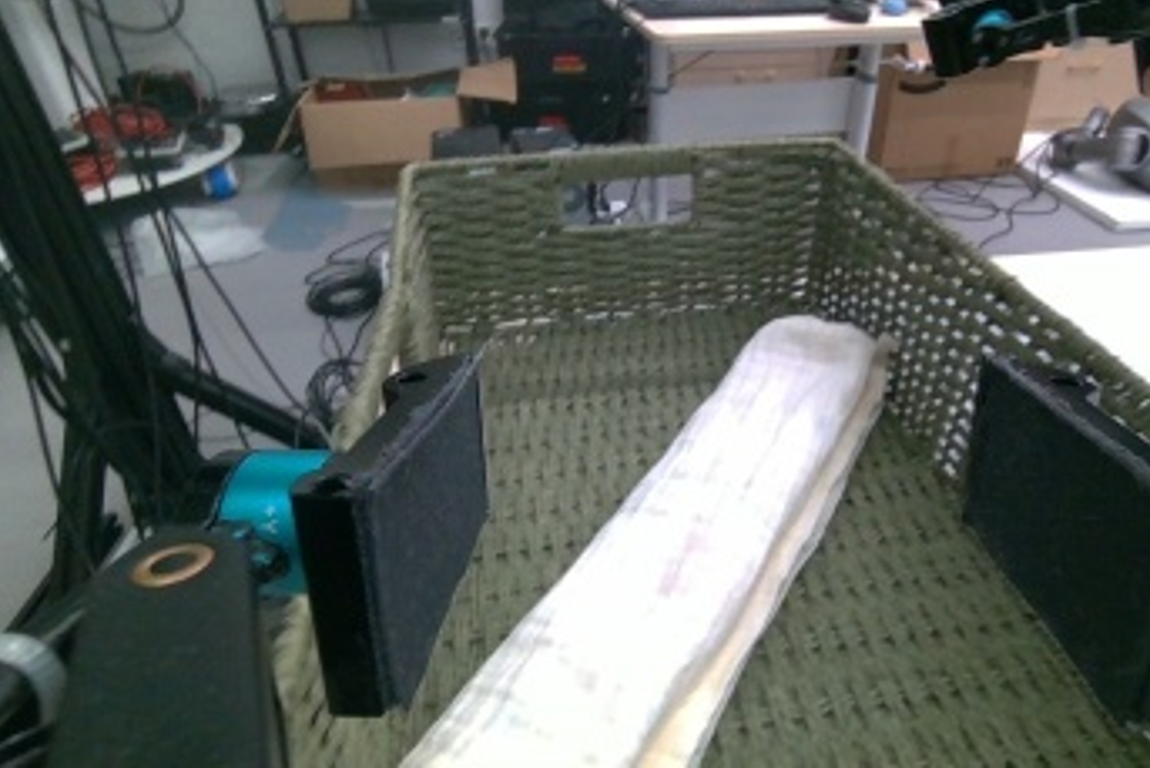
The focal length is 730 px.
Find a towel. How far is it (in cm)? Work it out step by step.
Location: (719, 518)
Opposite edges: (608, 521), (755, 642)
Size in pixels = √((755 − 608)² + (642 − 521)²) = 190 px
True size ≈ 7.7 cm
Depth = focal length × true size / size in pixels = 730 × 7.7 / 190 = 29.6 cm
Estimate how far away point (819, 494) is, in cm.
33.6
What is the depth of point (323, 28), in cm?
270.8
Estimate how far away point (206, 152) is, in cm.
239.5
